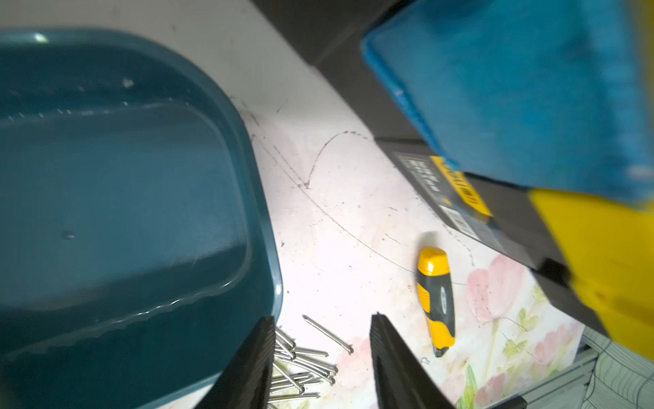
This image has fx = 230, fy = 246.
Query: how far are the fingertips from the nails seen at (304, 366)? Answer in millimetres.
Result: About 175 mm.
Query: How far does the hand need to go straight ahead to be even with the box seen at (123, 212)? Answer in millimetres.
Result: Estimated 69 mm.
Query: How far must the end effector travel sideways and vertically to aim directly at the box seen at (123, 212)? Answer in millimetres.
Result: Correction is 131 mm left and 13 mm up.
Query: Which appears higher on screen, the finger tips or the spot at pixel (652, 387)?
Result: In the photo, the finger tips appear higher than the spot at pixel (652, 387).
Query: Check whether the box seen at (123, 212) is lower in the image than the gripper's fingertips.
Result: No.
